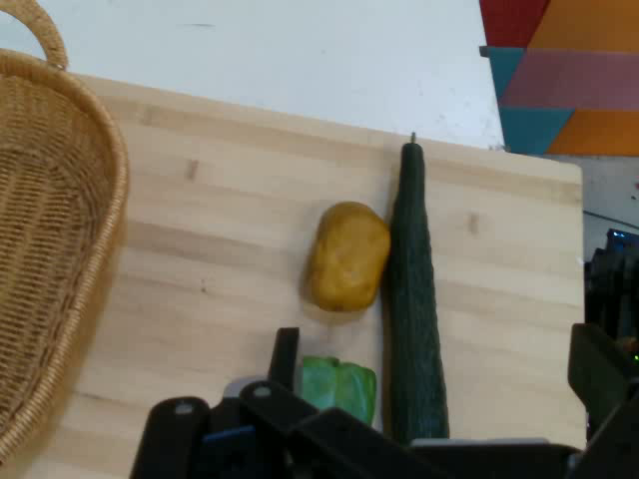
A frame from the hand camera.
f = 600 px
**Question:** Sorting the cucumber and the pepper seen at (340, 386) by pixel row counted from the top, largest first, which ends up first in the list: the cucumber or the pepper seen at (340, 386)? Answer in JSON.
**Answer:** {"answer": "the pepper"}

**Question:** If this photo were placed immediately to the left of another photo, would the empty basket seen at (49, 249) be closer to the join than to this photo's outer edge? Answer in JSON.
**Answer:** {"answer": "no"}

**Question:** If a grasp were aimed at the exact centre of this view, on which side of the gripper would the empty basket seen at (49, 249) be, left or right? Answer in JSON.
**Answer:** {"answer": "left"}

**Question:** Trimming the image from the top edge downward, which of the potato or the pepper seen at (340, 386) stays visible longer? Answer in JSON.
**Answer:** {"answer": "the pepper"}

